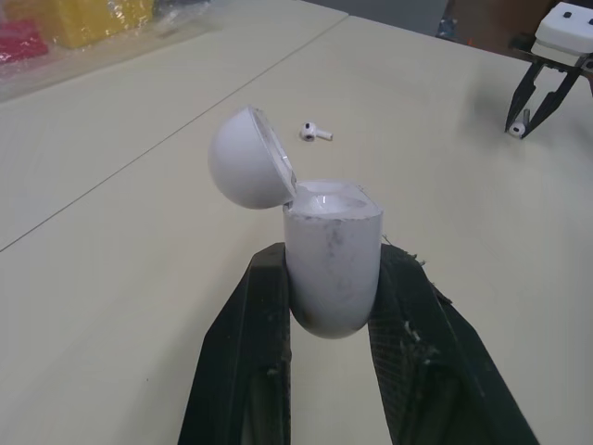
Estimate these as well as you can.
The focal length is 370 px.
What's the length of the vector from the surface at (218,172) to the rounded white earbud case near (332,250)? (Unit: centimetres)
2.8 cm

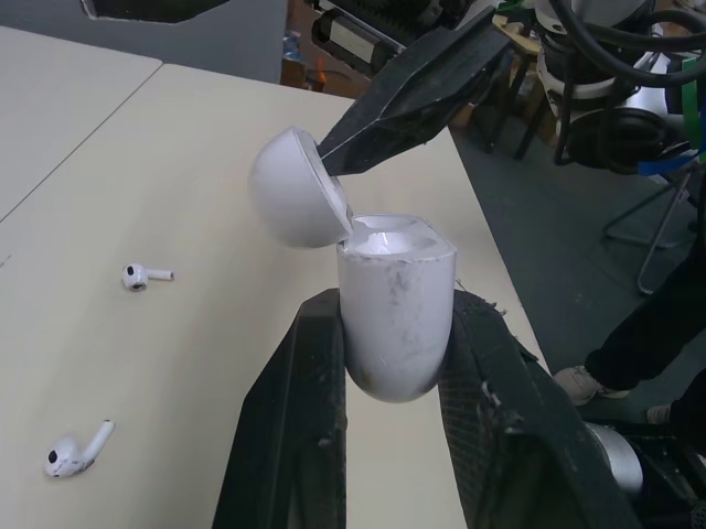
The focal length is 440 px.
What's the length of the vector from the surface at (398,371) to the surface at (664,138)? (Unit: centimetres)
29.0 cm

